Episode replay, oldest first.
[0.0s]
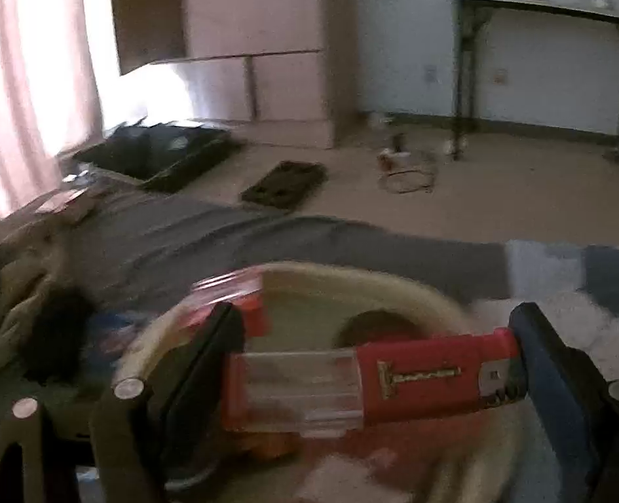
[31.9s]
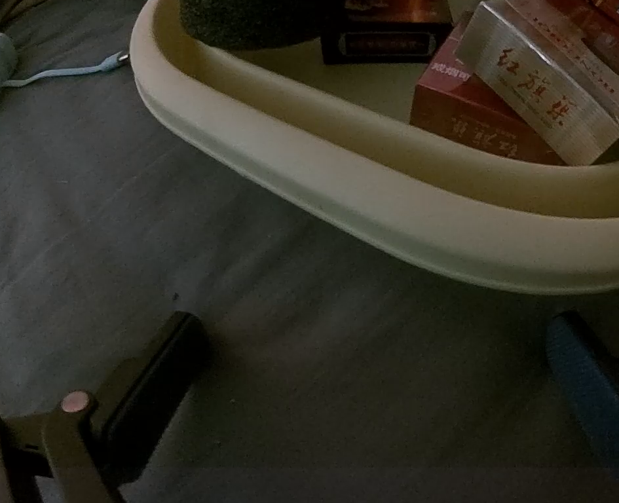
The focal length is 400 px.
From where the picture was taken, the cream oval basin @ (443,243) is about 0.2 ft away.
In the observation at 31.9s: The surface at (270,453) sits 0.3 ft from the camera.
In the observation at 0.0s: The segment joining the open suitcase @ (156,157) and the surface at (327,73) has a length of 3.2 ft.
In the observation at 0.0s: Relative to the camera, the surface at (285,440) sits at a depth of 0.8 ft.
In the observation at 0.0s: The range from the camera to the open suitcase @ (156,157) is 6.4 ft.
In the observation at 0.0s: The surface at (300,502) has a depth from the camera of 0.7 ft.
